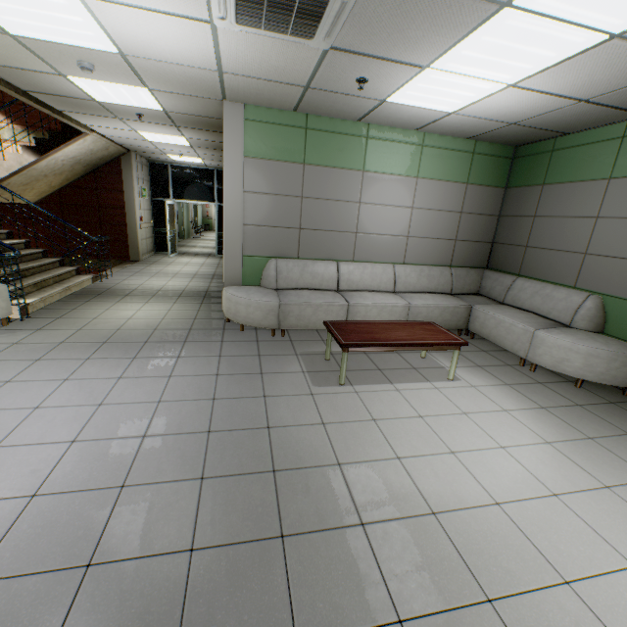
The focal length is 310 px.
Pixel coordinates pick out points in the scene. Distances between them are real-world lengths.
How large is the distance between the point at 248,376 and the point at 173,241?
10.0 metres

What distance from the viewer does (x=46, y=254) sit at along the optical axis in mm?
6828

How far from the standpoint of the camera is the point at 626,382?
3.76 m

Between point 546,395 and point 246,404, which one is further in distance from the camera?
point 546,395

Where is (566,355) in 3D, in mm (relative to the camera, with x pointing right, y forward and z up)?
(3181, 3938, -523)

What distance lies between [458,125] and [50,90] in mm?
6093

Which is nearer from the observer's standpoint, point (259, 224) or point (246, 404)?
point (246, 404)

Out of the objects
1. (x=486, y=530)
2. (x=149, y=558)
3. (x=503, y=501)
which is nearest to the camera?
(x=149, y=558)

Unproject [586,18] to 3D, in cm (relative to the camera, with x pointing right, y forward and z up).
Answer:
(192, 221, 208)

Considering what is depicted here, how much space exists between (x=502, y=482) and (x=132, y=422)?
119 inches

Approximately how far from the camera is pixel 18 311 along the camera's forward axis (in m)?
4.73

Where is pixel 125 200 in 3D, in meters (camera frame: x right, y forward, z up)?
(-5.82, 9.72, 3.51)

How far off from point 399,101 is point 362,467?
4.24 m

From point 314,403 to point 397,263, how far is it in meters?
3.56

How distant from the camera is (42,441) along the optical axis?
2.40 m

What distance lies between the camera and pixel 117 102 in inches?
194

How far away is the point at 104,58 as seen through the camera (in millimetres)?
3445

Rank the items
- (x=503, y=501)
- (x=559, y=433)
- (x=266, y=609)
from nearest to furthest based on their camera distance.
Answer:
(x=266, y=609) → (x=503, y=501) → (x=559, y=433)

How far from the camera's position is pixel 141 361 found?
12.3 feet

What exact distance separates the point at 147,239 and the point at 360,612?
480 inches

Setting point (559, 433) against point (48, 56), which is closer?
point (559, 433)

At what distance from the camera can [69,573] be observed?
5.16 ft

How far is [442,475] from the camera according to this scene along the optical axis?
2.39 meters
